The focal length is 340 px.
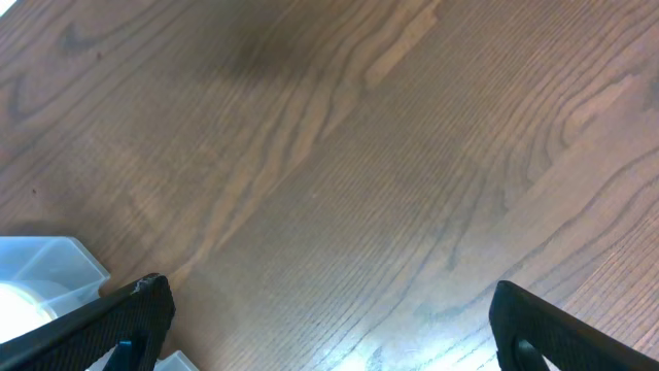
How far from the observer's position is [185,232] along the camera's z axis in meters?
0.338

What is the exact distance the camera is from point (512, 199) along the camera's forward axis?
322mm

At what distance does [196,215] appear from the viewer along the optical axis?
1.111 feet

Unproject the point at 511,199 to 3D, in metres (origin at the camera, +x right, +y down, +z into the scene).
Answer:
(0.179, 0.015, 0.322)

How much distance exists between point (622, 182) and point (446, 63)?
0.668 ft

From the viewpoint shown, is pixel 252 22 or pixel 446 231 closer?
pixel 446 231

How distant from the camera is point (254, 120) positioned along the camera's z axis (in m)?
0.341

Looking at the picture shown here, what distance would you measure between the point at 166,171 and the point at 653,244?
0.480 m

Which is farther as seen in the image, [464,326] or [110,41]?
[110,41]

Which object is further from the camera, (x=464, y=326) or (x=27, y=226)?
(x=27, y=226)

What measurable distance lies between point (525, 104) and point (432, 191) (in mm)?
125

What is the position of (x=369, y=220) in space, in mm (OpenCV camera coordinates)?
(42, 35, 329)

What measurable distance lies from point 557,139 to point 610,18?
0.132 metres

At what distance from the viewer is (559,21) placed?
32.9 cm

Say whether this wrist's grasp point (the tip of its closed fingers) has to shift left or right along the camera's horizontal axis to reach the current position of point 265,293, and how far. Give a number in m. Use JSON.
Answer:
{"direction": "left", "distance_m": 0.061}

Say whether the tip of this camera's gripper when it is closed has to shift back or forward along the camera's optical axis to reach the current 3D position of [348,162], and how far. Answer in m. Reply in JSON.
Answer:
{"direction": "forward", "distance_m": 0.238}

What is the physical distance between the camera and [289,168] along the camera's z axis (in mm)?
336

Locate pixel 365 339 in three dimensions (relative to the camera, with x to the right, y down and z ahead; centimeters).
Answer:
(3.7, 15.1, 32.3)

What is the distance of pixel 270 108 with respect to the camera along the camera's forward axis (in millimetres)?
340

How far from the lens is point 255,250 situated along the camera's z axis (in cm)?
33.3

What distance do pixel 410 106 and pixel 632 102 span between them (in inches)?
8.40

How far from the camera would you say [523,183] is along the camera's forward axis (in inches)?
12.68

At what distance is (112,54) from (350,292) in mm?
352

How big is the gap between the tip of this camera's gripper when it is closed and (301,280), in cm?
24.3

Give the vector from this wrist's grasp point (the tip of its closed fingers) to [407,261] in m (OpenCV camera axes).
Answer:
(0.079, 0.040, 0.230)
